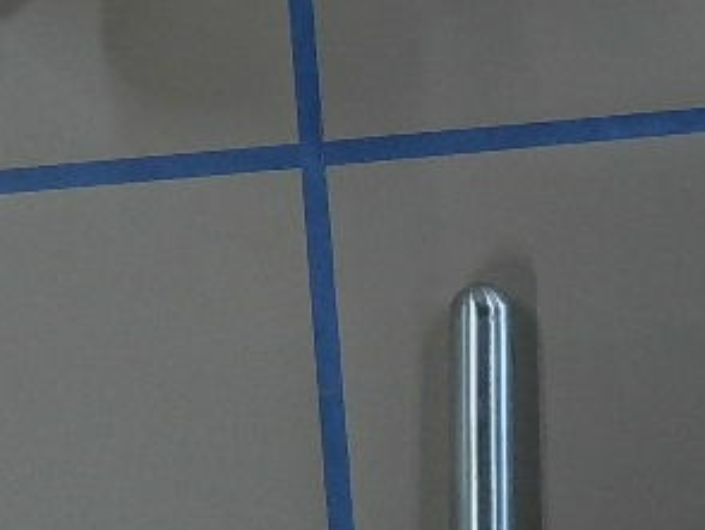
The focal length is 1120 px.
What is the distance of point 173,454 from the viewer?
0.447 meters

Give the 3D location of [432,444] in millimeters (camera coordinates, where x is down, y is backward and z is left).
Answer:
(69, -439, -31)

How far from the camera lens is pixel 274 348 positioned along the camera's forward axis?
44.5 cm

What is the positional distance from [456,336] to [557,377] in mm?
45

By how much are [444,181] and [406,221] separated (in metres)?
0.022

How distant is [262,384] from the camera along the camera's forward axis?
44.5cm

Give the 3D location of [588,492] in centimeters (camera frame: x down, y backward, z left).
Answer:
(8.7, -43.5, -9.1)

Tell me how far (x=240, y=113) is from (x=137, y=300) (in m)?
0.084

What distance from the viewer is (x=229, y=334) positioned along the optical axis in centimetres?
44.6

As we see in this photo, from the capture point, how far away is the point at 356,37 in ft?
1.456

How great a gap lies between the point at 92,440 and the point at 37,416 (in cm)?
2.4

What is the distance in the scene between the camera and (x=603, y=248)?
43.5 cm

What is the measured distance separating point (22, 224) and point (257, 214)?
94 millimetres

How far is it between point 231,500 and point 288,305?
77 mm

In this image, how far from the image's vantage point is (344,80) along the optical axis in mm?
444

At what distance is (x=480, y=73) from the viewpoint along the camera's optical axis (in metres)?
0.440

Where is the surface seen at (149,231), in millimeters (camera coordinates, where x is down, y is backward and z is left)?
(-14, -449, 80)

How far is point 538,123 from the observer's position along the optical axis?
17.24 inches
